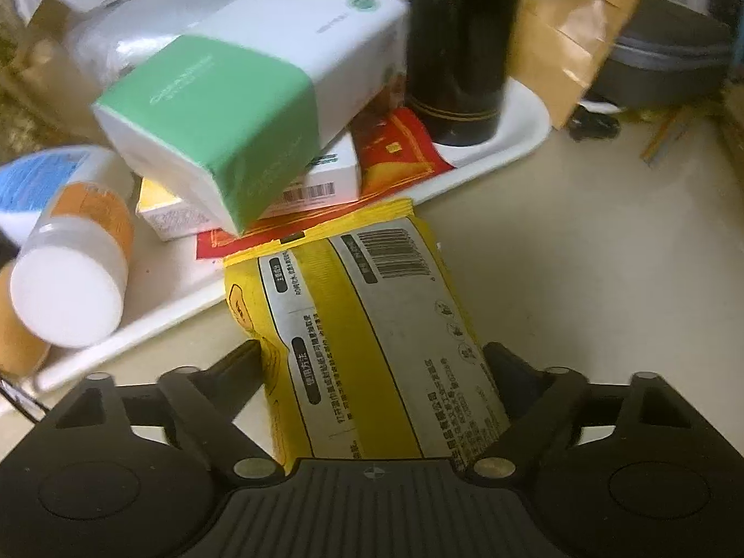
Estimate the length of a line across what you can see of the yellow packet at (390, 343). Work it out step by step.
Real span ≈ 6.9 cm
Edge pixels: (264, 384), (465, 320)
Span in the image = sqrt((465 - 264)^2 + (384 - 320)^2) = 211 px
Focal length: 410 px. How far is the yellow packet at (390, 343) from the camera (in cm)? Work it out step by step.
Depth = focal length * real span / span in the image = 410 * 6.9 / 211 = 13.4 cm
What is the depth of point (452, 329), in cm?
12.9
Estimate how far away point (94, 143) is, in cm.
19.4
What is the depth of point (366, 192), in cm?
20.5
